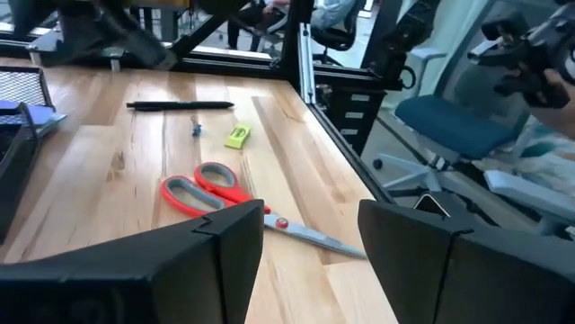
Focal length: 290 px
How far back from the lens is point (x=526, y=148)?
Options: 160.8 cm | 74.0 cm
160.8 cm
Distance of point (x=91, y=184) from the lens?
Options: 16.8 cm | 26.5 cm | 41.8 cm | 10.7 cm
26.5 cm
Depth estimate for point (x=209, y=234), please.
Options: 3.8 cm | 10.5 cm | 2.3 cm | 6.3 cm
6.3 cm
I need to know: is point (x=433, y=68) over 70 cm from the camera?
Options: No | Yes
Yes
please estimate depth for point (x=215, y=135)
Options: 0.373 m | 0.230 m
0.373 m
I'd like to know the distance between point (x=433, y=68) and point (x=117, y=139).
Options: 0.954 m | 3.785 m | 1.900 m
1.900 m
